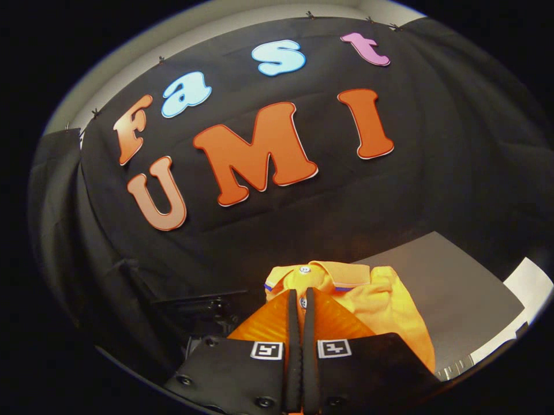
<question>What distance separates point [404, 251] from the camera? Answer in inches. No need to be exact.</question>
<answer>11</answer>
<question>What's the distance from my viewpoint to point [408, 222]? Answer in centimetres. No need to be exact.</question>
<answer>66</answer>
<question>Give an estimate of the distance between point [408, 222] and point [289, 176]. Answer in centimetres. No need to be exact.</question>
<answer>56</answer>
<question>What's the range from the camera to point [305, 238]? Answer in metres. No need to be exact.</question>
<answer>0.71</answer>
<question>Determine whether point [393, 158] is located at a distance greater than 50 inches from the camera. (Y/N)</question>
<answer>N.</answer>
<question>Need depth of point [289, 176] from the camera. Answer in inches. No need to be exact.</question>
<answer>25</answer>
